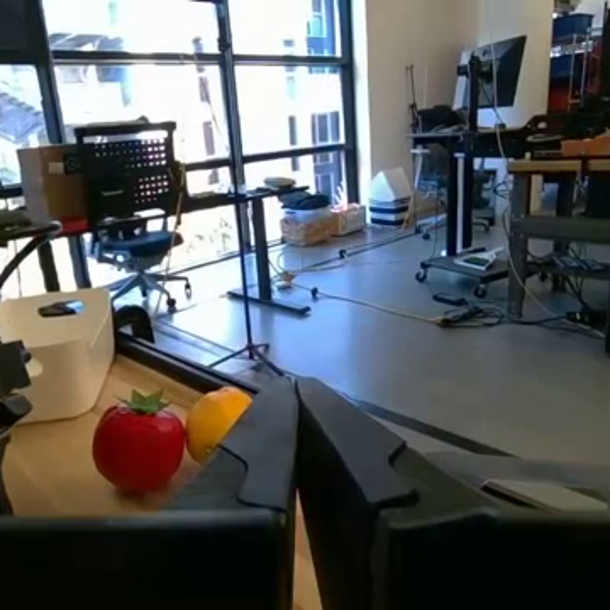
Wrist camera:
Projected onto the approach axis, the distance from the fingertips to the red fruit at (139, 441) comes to 23.1 centimetres.
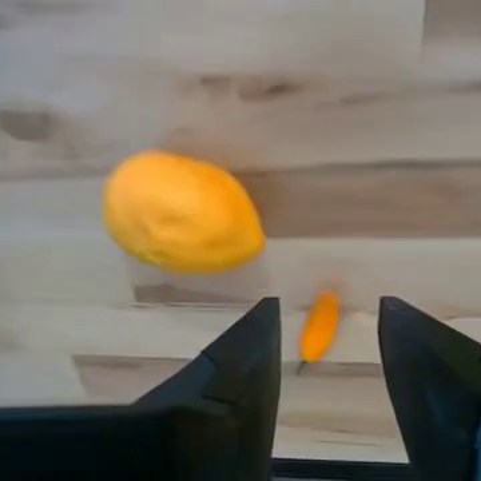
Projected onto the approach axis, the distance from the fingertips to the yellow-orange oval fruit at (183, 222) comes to 8.5 centimetres.
